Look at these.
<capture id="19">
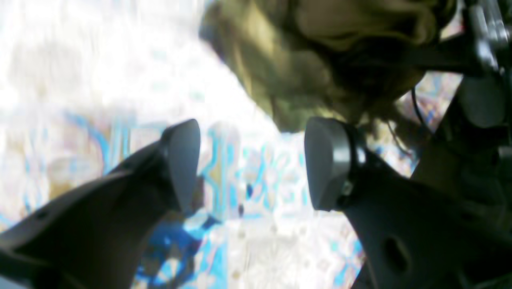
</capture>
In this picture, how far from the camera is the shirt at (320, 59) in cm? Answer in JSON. {"value_cm": 25.2}
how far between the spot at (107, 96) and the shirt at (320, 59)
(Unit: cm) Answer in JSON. {"value_cm": 21.6}
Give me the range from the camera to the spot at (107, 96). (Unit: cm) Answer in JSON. {"value_cm": 17.4}
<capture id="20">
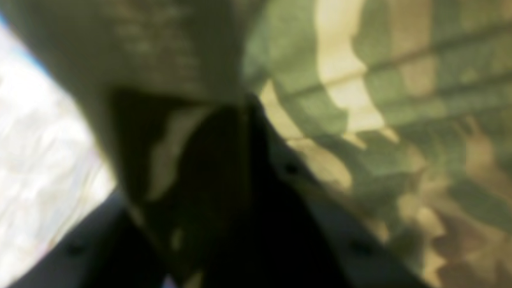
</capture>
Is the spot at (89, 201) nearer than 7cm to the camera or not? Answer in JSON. {"value": false}
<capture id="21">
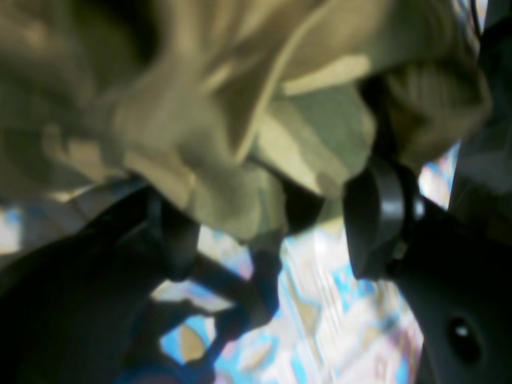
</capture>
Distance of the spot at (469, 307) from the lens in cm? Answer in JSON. {"value_cm": 5.6}
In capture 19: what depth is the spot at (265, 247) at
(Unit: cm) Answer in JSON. {"value_cm": 20.9}
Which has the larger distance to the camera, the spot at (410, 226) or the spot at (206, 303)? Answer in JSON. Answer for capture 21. {"value": "spot at (206, 303)"}
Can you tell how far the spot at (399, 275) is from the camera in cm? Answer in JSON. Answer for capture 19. {"value_cm": 6.0}
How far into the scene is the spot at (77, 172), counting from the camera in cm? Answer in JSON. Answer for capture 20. {"value_cm": 14.2}
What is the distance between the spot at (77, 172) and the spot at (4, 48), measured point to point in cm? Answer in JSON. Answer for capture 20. {"value_cm": 6.5}
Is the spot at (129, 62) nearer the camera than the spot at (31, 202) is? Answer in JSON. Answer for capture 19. {"value": false}
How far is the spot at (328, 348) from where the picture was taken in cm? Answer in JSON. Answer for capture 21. {"value_cm": 14.1}
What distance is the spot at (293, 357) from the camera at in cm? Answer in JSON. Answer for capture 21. {"value_cm": 13.2}
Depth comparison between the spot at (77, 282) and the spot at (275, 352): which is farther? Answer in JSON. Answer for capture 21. {"value": "spot at (275, 352)"}
